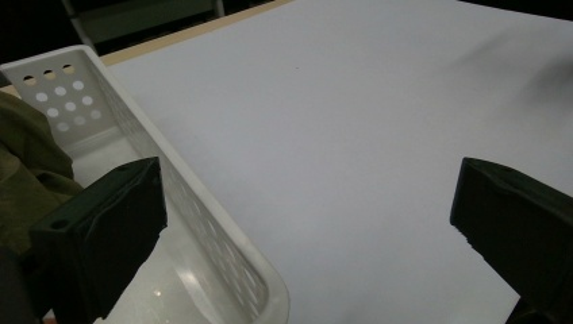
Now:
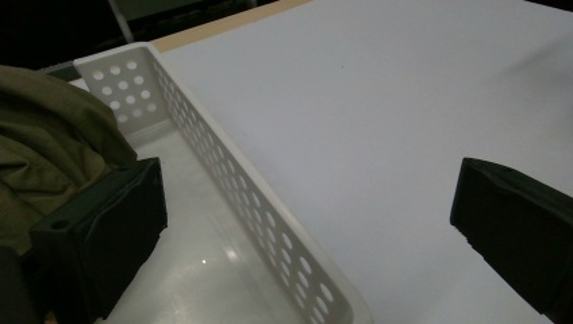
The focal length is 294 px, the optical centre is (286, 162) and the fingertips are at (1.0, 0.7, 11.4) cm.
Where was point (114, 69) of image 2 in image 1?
[48, 74]
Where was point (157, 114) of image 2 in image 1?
[102, 121]
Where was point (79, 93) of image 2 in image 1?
[8, 101]
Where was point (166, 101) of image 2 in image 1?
[111, 108]
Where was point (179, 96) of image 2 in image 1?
[119, 102]
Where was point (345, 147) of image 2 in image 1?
[302, 147]
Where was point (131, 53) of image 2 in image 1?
[66, 56]
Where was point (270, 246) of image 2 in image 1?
[220, 261]
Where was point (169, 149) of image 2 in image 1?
[115, 157]
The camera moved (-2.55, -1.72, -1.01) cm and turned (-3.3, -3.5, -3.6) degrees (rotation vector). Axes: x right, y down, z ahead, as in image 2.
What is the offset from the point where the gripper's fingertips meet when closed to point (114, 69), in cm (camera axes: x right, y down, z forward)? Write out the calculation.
In image 1: (48, 74)
Lens distortion: small
Without the rotation = (48, 74) rotated by (3.3, 3.5, 3.6) degrees = (78, 46)
Disparity in x = 78 - 114 = -36 px
Pixels from centre = 78 - 286 = -208 px
Depth = (focal length · move right - pixels from centre · move ahead) / disparity = (294 · (-2.55) - (-208) · (-1.01)) / (-36) = (-749.7 - 210.08) / (-36) = -959.78 / (-36) = 26.7 cm
Right of the camera ≈ -15.8 cm
Down from the camera ≈ -8.5 cm
From the fingertips = (right, down, depth) - fingertips = (-15.8, -8.5, 26.7) - (1.0, 0.7, 11.4) = (-16.8, -9.2, 15.3) cm
Between the fingers? no
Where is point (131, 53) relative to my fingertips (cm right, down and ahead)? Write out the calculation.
In image 1: (66, 56)
Lens distortion: small
Without the rotation = (66, 56) rotated by (3.3, 3.5, 3.6) degrees = (95, 28)
Disparity in x = 95 - 131 = -36 px
Pixels from centre = 95 - 286 = -191 px
Depth = (focal length · move right - pixels from centre · move ahead) / disparity = (294 · (-2.55) - (-191) · (-1.01)) / (-36) = (-749.7 - 192.91) / (-36) = -942.61 / (-36) = 26.2 cm
Right of the camera = (x - centre x) · depth / focal length = (131 - 286) · 26.2 / 294 = -13.8 cm
Down from the camera = (y - centre y) · depth / focal length = (53 - 162) · 26.2 / 294 = -9.7 cm
From the fingertips = (right, down, depth) - fingertips = (-13.8, -9.7, 26.2) - (1.0, 0.7, 11.4) = (-14.8, -10.4, 14.8) cm
Between the fingers? no
